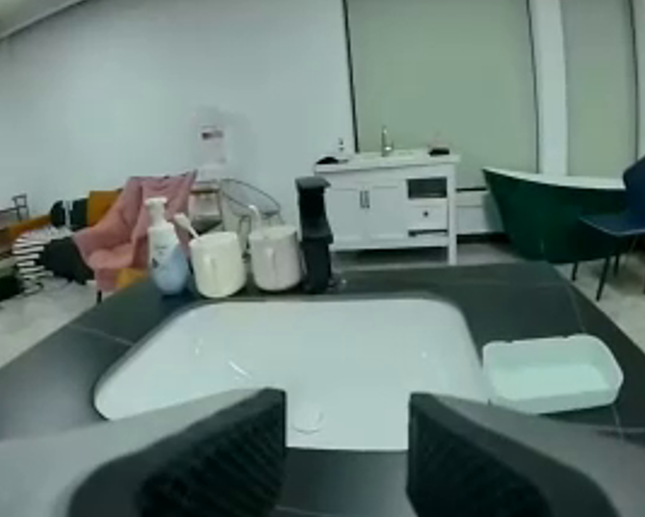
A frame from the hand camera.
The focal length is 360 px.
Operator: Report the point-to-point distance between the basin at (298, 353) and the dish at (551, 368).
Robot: 0.30 m
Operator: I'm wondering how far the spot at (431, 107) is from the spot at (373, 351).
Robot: 2.82 m
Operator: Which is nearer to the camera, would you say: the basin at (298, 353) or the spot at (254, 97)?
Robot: The basin at (298, 353)
